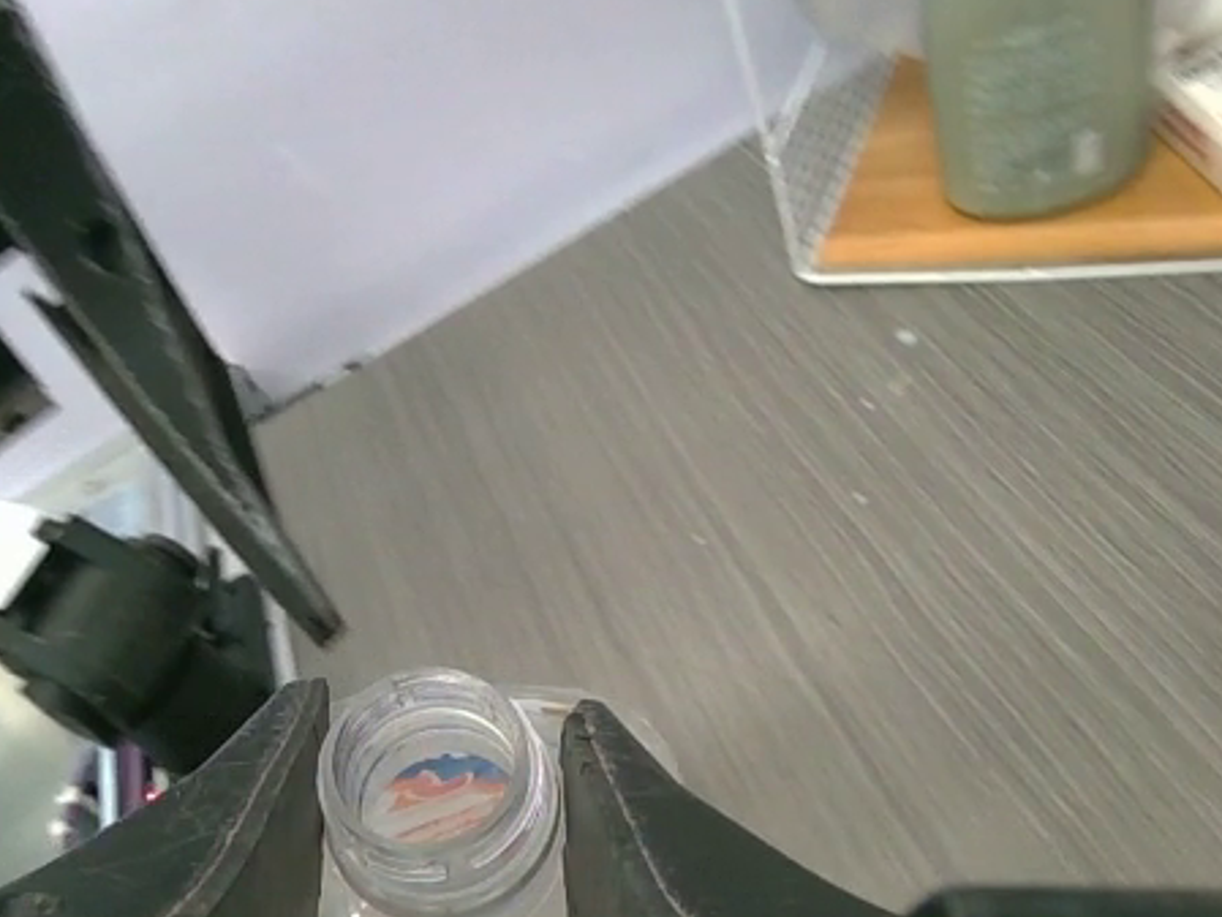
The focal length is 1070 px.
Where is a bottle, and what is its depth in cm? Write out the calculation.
Position in the image: (1038, 23)
Edge pixels: (929, 77), (1149, 77)
Size in pixels = 1149 − 929 = 220 px
Real size ≈ 8.8 cm
Depth = focal length × real size / size in pixels = 1070 × 8.8 / 220 = 42.8 cm
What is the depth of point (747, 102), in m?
0.712
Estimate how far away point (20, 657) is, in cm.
43.7
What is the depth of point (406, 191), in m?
0.703
